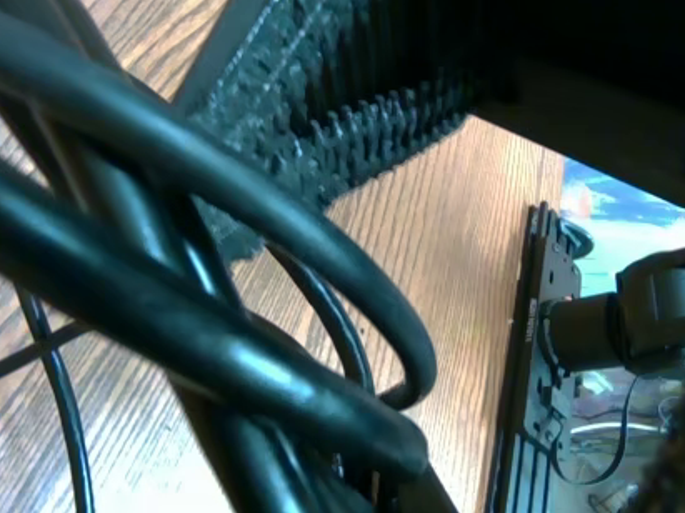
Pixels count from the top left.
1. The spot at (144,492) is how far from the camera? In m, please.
0.248
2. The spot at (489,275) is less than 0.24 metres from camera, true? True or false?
False
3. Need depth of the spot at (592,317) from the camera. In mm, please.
422
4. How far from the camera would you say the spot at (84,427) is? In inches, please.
9.4
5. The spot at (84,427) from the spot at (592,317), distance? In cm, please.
36.2
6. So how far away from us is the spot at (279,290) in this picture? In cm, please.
32.6
